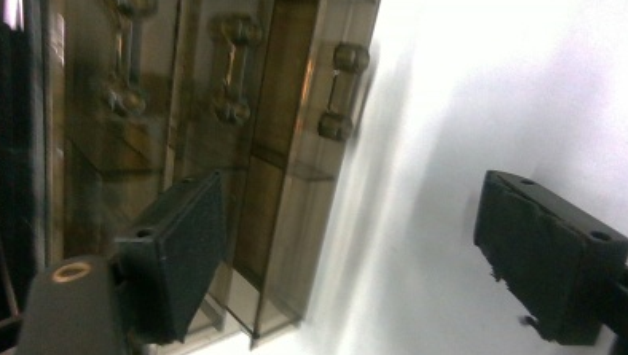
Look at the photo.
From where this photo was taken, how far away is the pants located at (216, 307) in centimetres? I can't see the pants here.
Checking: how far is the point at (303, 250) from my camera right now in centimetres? 15.7 centimetres
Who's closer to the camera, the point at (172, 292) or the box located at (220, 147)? the point at (172, 292)
